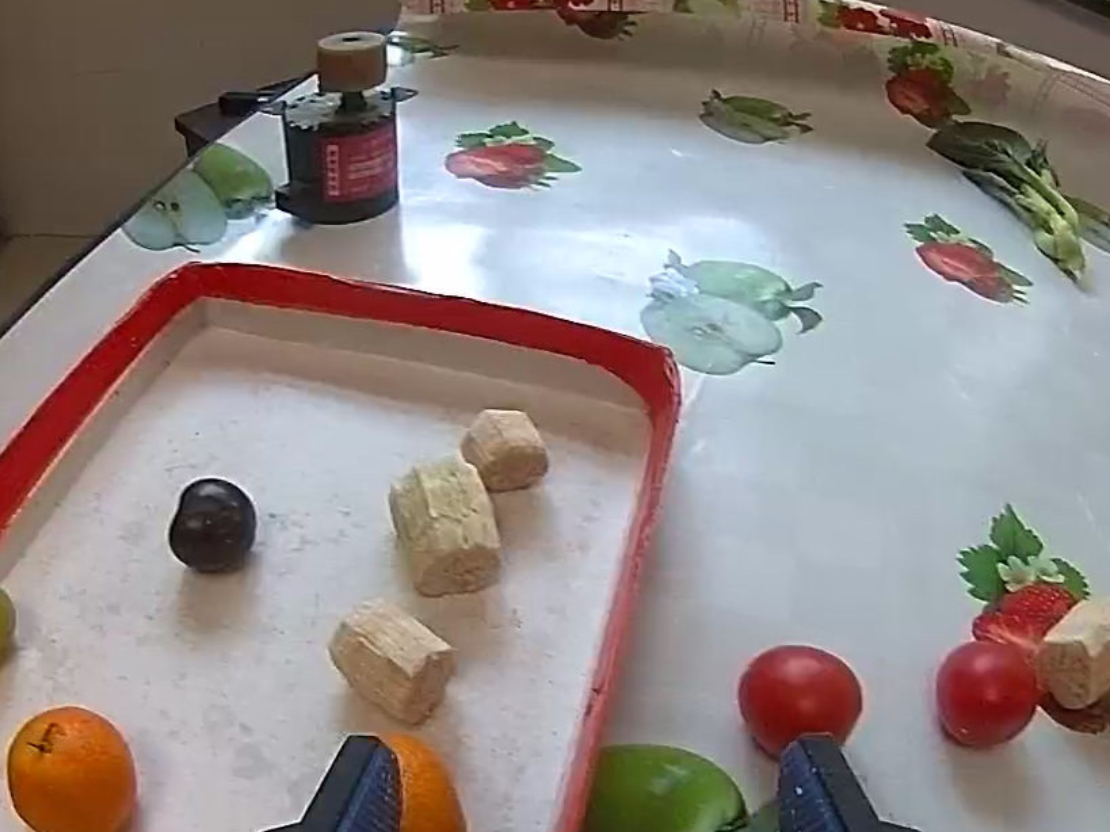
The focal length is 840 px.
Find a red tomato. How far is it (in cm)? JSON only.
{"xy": [798, 690], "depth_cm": 21.0}
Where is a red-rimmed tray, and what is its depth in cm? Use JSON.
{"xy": [293, 384], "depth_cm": 29.9}
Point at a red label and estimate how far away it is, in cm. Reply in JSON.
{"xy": [354, 164], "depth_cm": 36.3}
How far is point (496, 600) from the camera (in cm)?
24.6
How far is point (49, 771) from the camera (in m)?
0.16
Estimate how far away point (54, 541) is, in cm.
24.1
